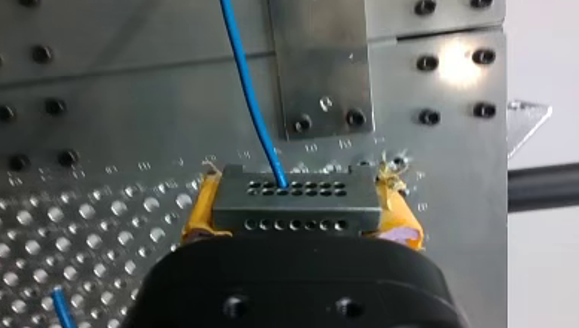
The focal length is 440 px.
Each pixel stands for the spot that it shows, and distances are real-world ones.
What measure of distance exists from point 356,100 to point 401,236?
142 millimetres

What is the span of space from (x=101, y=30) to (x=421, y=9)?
0.176 metres

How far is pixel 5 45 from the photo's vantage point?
0.254 meters

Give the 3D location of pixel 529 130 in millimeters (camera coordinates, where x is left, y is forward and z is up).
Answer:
(-147, 273, 21)

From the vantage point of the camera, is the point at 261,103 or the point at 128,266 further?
the point at 128,266

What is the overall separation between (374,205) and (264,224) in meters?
0.030

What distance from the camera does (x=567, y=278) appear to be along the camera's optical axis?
1.005ft

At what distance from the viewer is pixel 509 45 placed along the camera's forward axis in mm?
275

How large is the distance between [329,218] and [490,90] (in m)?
0.176

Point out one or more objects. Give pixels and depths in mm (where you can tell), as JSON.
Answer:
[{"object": "blue cable", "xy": [246, 93]}, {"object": "grey connector", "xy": [292, 200], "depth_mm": 120}]

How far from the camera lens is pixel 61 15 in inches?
9.81

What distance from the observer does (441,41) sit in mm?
244

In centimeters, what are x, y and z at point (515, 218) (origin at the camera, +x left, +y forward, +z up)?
(-15.3, 30.0, -3.7)

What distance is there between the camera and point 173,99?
0.258 m

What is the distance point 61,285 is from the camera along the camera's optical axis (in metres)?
0.290

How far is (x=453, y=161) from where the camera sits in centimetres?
26.0

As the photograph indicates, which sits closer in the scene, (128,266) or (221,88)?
(221,88)

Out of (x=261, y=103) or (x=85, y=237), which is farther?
(x=85, y=237)
